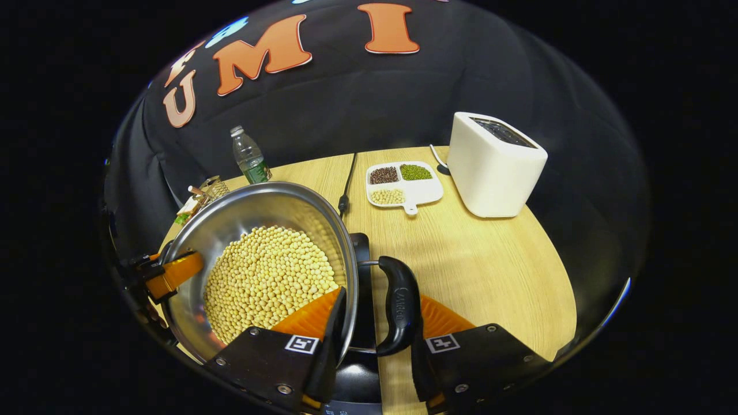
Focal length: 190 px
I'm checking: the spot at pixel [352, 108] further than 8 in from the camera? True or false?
True.
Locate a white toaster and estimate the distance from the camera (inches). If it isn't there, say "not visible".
[492, 164], 8 in
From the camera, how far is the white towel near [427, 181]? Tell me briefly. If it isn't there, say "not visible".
not visible
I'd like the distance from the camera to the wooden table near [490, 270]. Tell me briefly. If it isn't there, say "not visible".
8 in, roughly.
